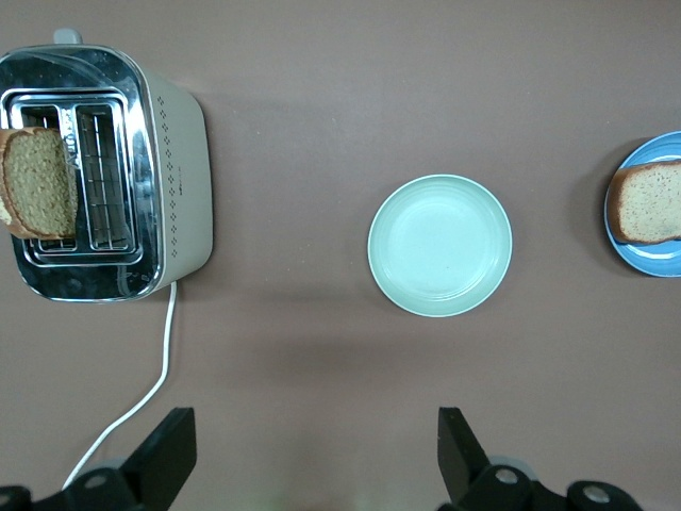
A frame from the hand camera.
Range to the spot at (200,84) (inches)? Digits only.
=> 22.0
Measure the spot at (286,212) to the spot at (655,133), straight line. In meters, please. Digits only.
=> 0.524
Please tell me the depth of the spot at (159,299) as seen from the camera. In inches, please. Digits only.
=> 23.9
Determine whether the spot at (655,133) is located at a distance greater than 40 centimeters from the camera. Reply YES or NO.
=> YES
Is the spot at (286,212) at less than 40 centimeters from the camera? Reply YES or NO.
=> NO
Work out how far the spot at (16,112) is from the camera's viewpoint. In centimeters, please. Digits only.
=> 39.1
